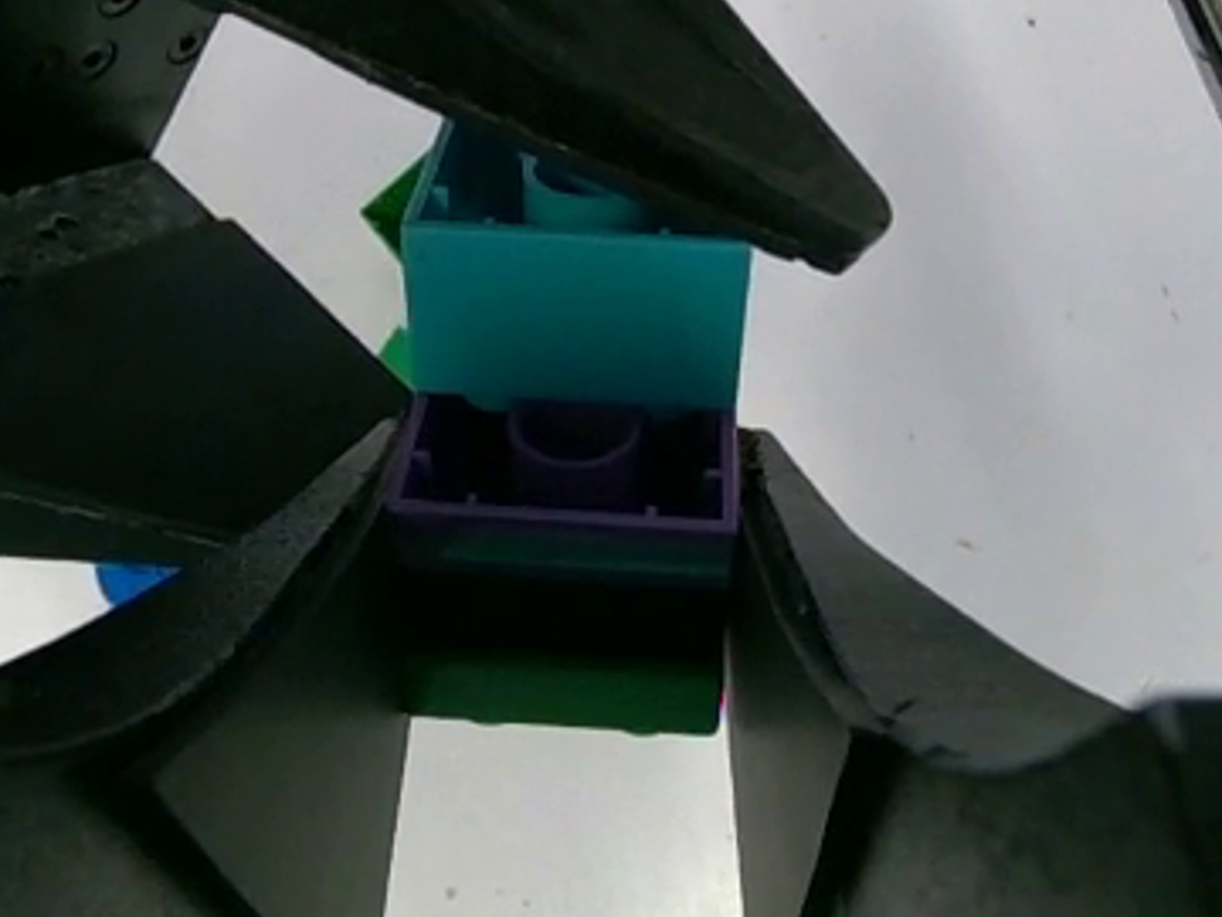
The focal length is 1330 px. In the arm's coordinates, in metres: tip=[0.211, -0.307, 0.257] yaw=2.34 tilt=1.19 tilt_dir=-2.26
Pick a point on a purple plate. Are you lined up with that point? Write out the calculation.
Purple plate: at (568, 466)
Spot straight below the gripper: (574, 454)
Offset right in the picture ~ 0.007 m
Offset up in the picture ~ -0.006 m
Picture right, in the arm's axes = (cos(yaw), sin(yaw)) = (cos(2.34), sin(2.34)) = (-0.696, 0.718)
Picture up, in the arm's axes = (-sin(yaw), cos(yaw)) = (-0.718, -0.696)
Move = offset right * picture right + offset up * picture up = 0.007 * (-0.696, 0.718) + (-0.006) * (-0.718, -0.696) = (-0.001, 0.009) m
New position = tip + move = (0.211, -0.307) + (-0.001, 0.009) = (0.210, -0.298) m
Length of the move = sqrt((-0.001)**2 + 0.009**2) = 0.009 m
Lined up (within 0.02 m)? 0.009 < 0.02, so yes
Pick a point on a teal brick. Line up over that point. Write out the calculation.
Teal brick: at (571, 293)
Spot straight below the gripper: (574, 454)
Offset right in the picture ~ 0.009 m
Offset up in the picture ~ 0.009 m
Picture right, in the arm's axes = (cos(yaw), sin(yaw)) = (cos(2.34), sin(2.34)) = (-0.696, 0.718)
Picture up, in the arm's axes = (-sin(yaw), cos(yaw)) = (-0.718, -0.696)
Move = offset right * picture right + offset up * picture up = 0.009 * (-0.696, 0.718) + 0.009 * (-0.718, -0.696) = (-0.013, 0.000) m
New position = tip + move = (0.211, -0.307) + (-0.013, 0.000) = (0.198, -0.307) m
Length of the move = sqrt((-0.013)**2 + 0.000**2) = 0.013 m
Lined up already (within 0.02 m)? 0.013 < 0.02, so yes
